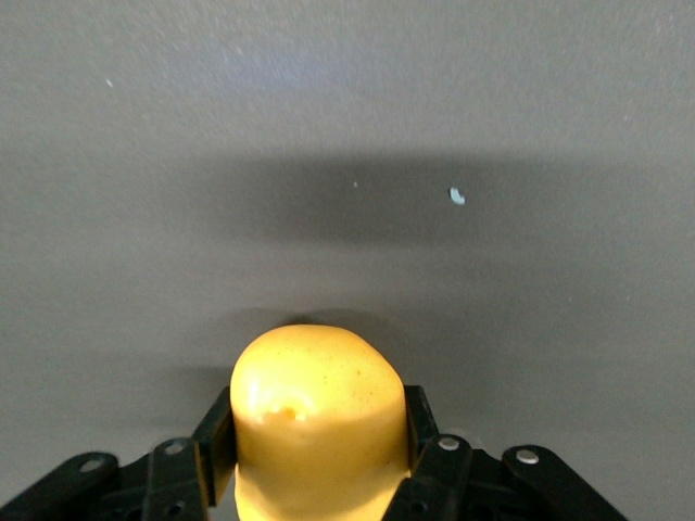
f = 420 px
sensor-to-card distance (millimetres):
Not in view.
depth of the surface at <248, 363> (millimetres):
136
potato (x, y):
<314, 413>
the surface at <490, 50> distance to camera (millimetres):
131
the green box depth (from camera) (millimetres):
Not in view.
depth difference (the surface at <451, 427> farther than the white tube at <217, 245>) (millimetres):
White tube not visible.
